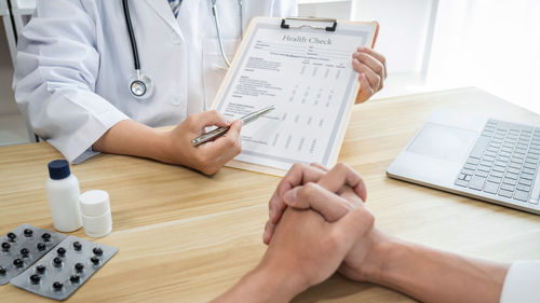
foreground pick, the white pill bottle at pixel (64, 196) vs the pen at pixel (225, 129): white pill bottle
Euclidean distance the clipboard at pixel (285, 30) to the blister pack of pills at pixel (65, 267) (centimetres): 52.6
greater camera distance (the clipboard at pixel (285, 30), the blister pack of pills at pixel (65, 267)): clipboard
